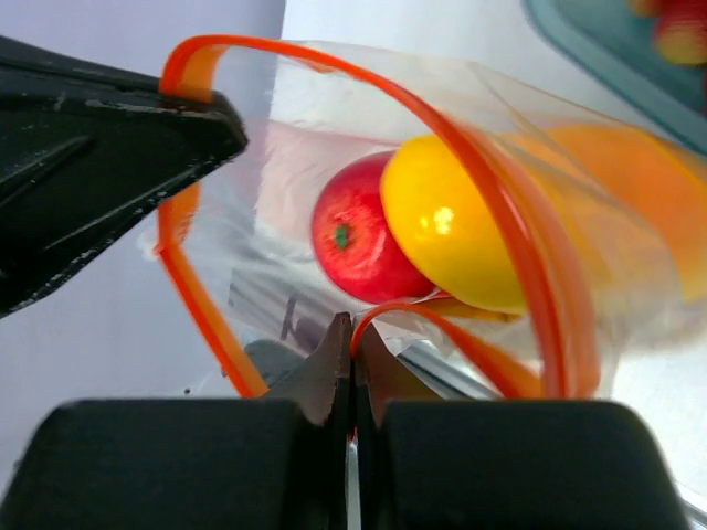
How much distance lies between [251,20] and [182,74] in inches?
23.91

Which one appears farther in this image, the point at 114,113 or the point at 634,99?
the point at 634,99

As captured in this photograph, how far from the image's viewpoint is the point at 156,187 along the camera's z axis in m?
0.12

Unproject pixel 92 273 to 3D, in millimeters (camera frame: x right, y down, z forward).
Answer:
(-364, 5, 587)

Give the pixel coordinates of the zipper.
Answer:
(189, 61)

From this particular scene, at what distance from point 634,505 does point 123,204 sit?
125 millimetres

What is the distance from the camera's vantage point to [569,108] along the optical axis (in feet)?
1.05

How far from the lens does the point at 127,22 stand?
0.52m

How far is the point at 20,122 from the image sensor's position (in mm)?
93

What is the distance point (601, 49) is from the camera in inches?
9.26

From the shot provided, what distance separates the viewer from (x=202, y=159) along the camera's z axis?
0.380 ft

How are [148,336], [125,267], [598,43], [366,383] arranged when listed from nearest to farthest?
[366,383] → [598,43] → [125,267] → [148,336]

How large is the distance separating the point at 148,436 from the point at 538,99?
1.224ft

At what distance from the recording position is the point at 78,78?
99 mm

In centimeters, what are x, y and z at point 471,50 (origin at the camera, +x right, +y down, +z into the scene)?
(10.1, -19.7, 38.5)

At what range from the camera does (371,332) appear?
4.90 inches

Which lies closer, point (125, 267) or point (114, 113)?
point (114, 113)

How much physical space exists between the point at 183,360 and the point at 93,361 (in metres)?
0.14
